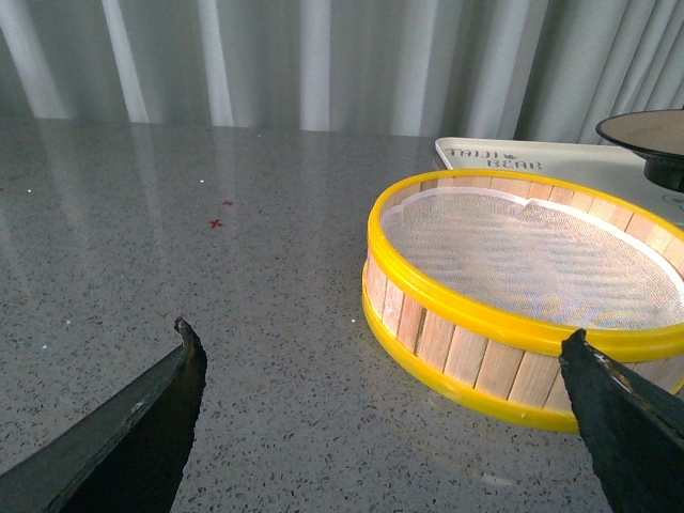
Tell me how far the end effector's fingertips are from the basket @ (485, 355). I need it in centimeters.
13.4
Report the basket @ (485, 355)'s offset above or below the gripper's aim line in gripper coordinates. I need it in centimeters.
8.0 down
